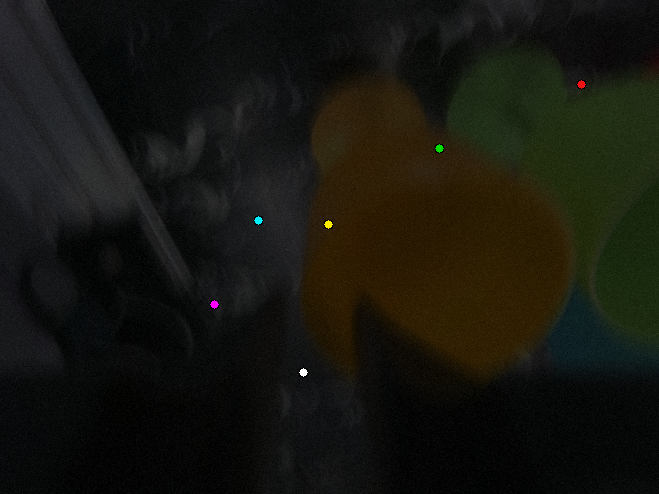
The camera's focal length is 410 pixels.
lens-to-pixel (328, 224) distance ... 105mm
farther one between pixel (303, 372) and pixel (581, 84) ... pixel (303, 372)
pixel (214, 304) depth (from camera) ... 329mm
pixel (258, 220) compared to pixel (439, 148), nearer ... pixel (439, 148)
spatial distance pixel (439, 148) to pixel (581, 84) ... 202mm
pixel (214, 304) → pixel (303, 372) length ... 107mm
